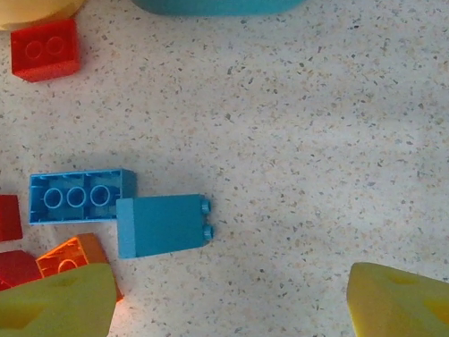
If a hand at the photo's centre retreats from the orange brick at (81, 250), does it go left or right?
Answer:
right
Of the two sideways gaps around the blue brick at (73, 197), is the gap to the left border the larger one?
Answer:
no
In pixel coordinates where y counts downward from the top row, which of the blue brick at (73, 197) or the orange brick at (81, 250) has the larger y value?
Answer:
the orange brick
